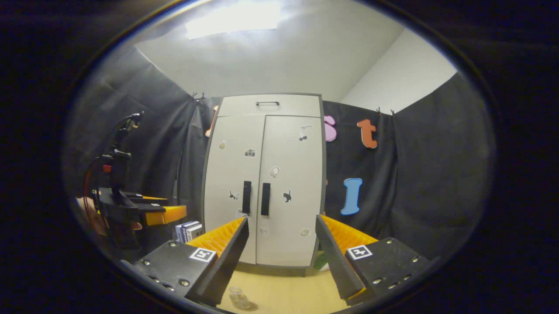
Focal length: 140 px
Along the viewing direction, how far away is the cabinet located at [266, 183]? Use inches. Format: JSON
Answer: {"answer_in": 21.8}
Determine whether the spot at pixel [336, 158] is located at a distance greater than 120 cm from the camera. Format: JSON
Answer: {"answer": false}
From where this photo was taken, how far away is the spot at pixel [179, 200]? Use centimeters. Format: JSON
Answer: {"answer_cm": 88.2}
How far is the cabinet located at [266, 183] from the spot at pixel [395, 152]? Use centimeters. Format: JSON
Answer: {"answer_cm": 114.7}
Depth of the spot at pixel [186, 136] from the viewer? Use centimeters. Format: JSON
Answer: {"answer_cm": 100.6}
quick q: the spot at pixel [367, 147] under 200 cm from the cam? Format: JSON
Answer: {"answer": true}
